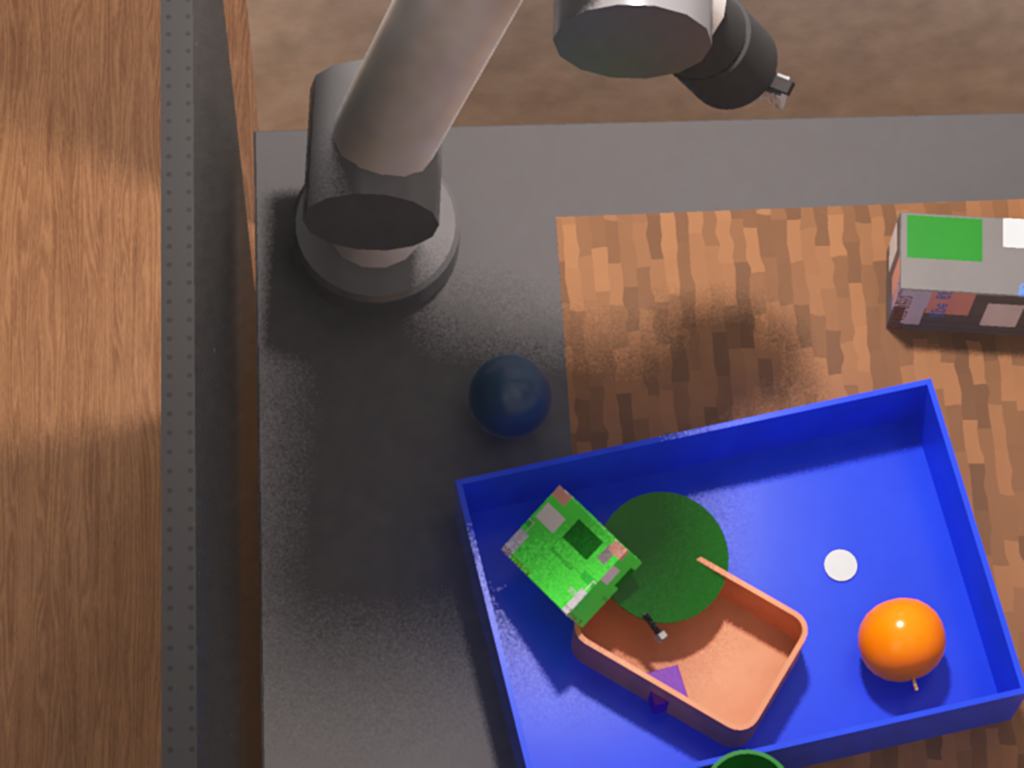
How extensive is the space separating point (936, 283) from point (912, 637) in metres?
0.289

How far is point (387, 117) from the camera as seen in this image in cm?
230.8

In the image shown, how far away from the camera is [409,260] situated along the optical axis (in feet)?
8.366

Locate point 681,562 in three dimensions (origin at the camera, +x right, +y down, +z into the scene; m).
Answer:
(0.130, 0.137, 2.442)

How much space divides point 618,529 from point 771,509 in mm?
143

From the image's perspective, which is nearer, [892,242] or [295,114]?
[892,242]

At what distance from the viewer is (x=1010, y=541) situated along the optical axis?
251.4 cm

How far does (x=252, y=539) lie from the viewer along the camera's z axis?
2728 mm

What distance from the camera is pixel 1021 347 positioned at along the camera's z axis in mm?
2576

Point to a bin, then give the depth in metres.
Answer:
(708, 655), 2.465 metres

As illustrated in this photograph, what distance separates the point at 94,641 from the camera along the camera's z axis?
311.5 centimetres

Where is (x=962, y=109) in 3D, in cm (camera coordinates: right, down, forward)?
(43.7, -26.6, 309.3)

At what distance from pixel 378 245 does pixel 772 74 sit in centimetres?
37.4

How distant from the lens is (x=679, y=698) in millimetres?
2402

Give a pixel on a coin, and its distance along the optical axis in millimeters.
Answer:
(840, 565), 2497 millimeters

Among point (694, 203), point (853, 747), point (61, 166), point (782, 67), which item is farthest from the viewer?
point (61, 166)

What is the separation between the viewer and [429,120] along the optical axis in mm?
2303

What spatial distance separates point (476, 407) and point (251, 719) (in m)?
0.333

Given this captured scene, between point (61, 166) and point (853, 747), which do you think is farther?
point (61, 166)
